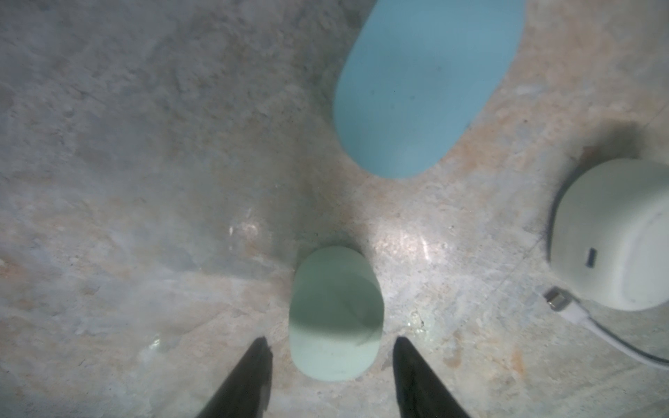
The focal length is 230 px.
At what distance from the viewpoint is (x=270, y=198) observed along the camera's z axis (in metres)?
0.10

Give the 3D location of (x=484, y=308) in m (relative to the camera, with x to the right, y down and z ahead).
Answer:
(0.086, 0.050, 0.131)

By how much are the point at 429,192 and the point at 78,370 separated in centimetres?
22.3

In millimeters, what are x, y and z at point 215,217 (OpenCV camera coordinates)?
(-52, 2, 107)

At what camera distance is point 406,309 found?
0.427ft

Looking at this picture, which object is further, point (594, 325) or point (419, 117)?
point (594, 325)

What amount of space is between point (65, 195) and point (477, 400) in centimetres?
25.9

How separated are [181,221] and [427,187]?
11.3cm

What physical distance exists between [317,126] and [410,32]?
1.69 inches

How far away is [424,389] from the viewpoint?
6.7 centimetres

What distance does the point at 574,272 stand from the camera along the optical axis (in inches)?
3.99

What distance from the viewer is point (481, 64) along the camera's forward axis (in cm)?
6.5

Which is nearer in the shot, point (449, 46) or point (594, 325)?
point (449, 46)

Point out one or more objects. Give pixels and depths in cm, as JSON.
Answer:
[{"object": "rounded mint-green earbud case", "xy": [335, 314], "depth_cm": 9.3}]

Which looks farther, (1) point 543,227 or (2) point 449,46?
(1) point 543,227

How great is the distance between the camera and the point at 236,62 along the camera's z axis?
85 mm

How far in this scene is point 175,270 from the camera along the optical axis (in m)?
0.12

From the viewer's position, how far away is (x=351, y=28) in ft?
0.27
